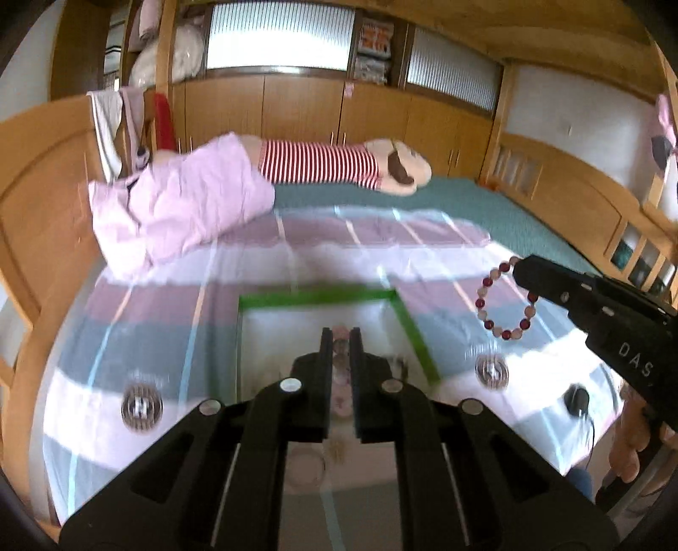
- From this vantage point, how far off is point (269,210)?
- Looks like 79.0 cm.
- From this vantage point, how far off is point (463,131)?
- Looks like 133.7 cm.
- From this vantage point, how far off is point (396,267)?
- Looks like 64.0 cm.
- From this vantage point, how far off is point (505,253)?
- Looks like 75.4 cm.
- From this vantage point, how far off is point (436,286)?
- Looks like 59.7 cm.
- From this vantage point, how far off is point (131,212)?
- Looks like 50.4 cm.
